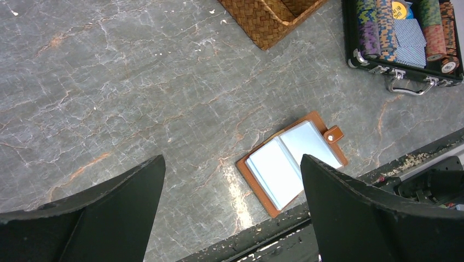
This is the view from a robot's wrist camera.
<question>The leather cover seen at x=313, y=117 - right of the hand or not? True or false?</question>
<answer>True</answer>
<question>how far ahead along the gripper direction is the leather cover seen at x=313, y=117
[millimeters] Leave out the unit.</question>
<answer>175</answer>
